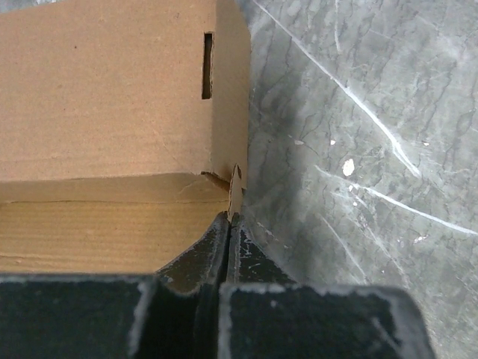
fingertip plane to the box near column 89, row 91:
41mm
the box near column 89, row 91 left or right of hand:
left
